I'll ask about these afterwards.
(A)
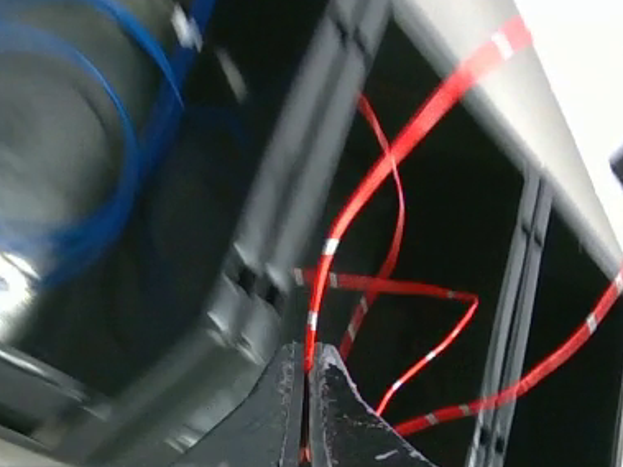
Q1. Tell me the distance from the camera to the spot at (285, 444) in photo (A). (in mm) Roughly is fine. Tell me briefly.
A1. Somewhere near 87 millimetres.

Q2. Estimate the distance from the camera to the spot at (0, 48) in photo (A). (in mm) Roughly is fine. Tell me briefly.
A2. Somewhere near 205 millimetres.

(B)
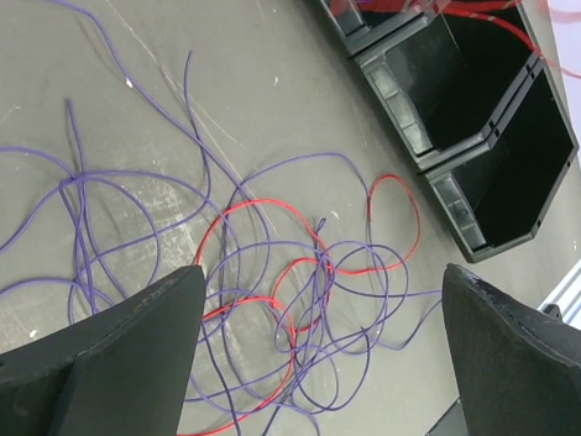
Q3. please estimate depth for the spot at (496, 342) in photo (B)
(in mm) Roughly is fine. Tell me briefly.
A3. Approximately 99 millimetres.

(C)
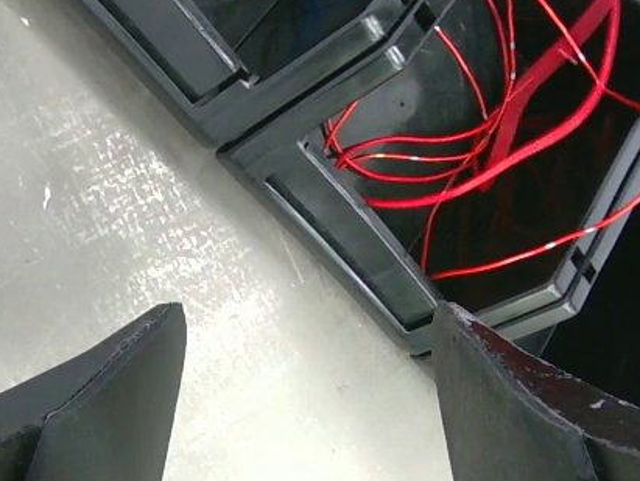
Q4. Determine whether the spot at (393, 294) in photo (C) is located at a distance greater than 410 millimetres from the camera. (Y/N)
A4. N

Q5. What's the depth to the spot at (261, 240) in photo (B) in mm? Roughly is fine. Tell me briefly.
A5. About 368 millimetres from the camera.

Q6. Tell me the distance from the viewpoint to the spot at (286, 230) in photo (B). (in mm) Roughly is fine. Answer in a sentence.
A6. I'd estimate 381 millimetres.

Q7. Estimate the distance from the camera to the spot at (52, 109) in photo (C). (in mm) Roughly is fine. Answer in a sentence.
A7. Its depth is about 194 millimetres.

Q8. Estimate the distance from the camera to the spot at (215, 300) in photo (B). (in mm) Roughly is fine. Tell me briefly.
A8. Maybe 346 millimetres.

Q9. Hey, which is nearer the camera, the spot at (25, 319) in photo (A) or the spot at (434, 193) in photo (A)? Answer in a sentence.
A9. The spot at (25, 319) in photo (A) is the nearer one.

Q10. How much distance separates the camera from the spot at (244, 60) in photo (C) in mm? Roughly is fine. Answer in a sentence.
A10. Its depth is about 216 millimetres.

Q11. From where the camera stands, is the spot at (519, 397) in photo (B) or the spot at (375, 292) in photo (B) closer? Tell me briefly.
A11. Closer: the spot at (519, 397) in photo (B)

